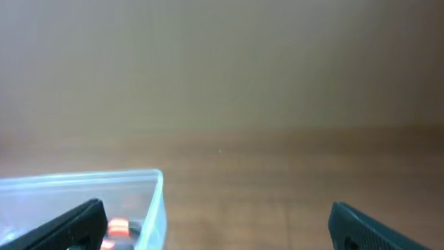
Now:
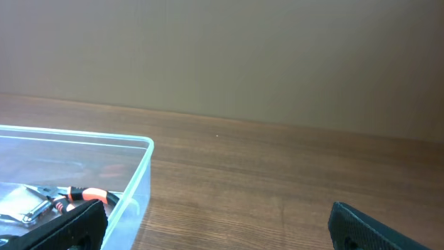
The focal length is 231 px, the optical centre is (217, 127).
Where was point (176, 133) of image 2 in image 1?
[182, 153]
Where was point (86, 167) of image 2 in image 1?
[106, 202]
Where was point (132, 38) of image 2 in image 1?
[129, 70]
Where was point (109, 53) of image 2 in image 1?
[109, 86]
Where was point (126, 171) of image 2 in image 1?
[142, 201]
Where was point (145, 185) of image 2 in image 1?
[162, 213]
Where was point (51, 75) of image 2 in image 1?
[60, 114]
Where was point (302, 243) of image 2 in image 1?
[307, 246]
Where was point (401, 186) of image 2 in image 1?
[398, 177]
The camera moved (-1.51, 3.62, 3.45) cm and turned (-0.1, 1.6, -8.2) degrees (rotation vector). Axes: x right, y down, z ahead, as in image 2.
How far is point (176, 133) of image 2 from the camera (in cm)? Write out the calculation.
Match in image 1: (182, 153)
Lens distortion: small
With the camera's turn undone = (182, 153) rotated by (0.1, -1.6, 8.2) degrees = (172, 147)
Disparity in y = 147 - 133 = 14 px
Pixels from centre = 147 - 127 = 20 px
Depth = (focal length * move down - pixels from centre * move ahead) / disparity = (231 * 3.62 - 20 * 3.45) / 14 = (836.22 - 69) / 14 = 767.22 / 14 = 54.8 cm
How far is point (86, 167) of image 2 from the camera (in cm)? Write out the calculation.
Match in image 1: (106, 202)
Lens distortion: small
With the camera's turn undone = (106, 202) rotated by (0.1, -1.6, 8.2) degrees = (88, 185)
Disparity in y = 185 - 167 = 18 px
Pixels from centre = 185 - 127 = 58 px
Depth = (focal length * move down - pixels from centre * move ahead) / disparity = (231 * 3.62 - 58 * 3.45) / 18 = (836.22 - 200.1) / 18 = 636.12 / 18 = 35.3 cm
